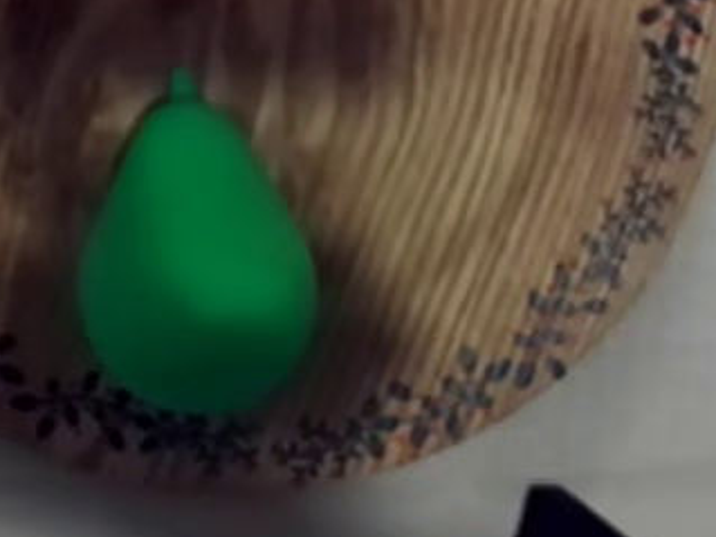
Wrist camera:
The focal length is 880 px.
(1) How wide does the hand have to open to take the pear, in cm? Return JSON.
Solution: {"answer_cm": 5.7}
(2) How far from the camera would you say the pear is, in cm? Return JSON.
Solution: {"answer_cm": 20.6}
